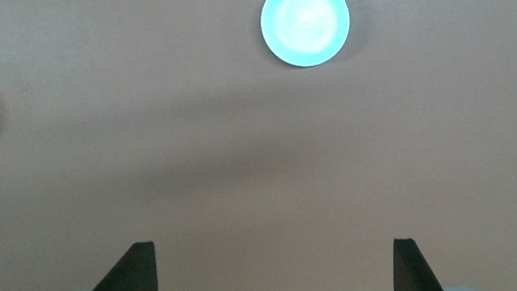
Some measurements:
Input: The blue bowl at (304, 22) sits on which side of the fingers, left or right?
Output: Confirmed: right.
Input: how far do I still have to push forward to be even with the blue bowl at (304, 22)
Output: Around 17 inches to go.
